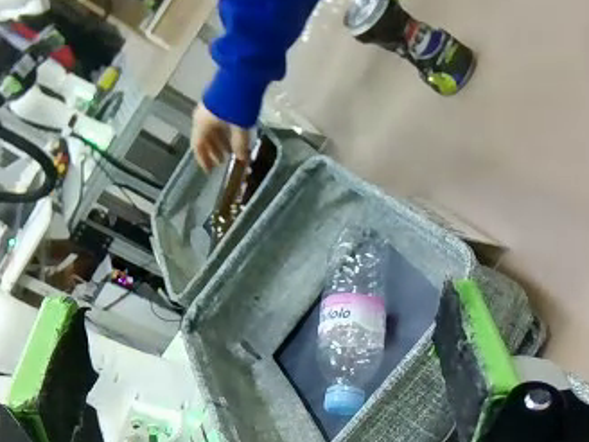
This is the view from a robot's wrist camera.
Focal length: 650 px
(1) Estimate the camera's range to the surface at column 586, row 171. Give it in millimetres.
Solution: 458 millimetres
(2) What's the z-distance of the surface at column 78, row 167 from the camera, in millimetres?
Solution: 2232 millimetres
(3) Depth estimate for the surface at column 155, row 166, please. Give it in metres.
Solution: 2.413 metres
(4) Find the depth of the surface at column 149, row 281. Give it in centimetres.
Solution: 244.1 centimetres
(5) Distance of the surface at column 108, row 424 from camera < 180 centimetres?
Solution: yes
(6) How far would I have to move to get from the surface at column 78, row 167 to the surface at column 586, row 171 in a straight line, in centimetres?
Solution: 203.6 centimetres
